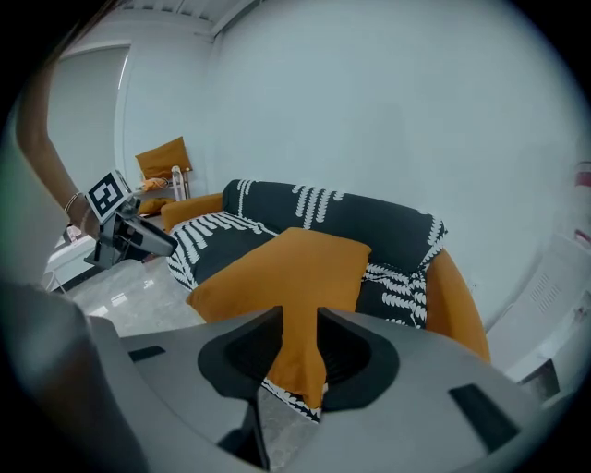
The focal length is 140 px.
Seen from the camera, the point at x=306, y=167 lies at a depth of 76 centimeters.
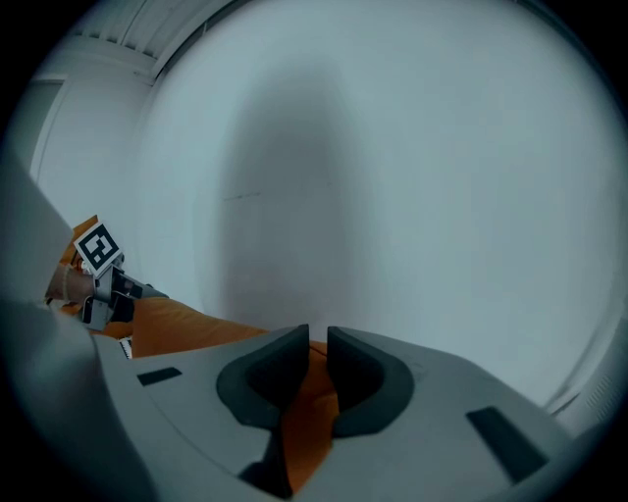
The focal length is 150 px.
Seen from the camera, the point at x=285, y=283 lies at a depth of 24 centimeters.
